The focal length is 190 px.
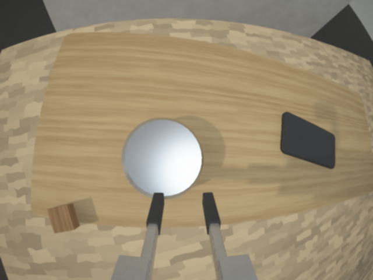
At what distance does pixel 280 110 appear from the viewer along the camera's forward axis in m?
0.28

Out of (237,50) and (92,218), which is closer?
(92,218)

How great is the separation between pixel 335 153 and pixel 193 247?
0.971 ft

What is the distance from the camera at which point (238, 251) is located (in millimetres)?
218

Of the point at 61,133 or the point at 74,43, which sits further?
the point at 74,43

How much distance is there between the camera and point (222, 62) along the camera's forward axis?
0.897 feet

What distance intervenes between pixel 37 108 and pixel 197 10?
58.1 centimetres

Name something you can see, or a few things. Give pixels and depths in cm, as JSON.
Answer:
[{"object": "can", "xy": [162, 157], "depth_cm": 18.9}, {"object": "phone", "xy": [307, 141], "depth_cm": 27.0}, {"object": "block", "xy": [64, 218], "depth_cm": 16.4}]

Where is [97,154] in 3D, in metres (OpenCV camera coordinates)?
(-0.104, 0.017, 0.207)

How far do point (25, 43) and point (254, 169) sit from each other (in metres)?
0.41

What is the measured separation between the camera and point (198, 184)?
0.741 ft

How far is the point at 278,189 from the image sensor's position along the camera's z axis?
0.816ft

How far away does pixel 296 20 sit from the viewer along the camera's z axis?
624 mm

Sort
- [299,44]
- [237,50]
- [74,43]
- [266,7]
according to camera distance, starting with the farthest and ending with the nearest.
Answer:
[266,7]
[299,44]
[237,50]
[74,43]

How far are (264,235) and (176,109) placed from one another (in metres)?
0.21

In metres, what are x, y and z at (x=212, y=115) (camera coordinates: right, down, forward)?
(0.034, -0.032, 0.250)

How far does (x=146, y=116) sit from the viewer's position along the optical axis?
230 millimetres

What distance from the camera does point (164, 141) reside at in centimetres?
19.2
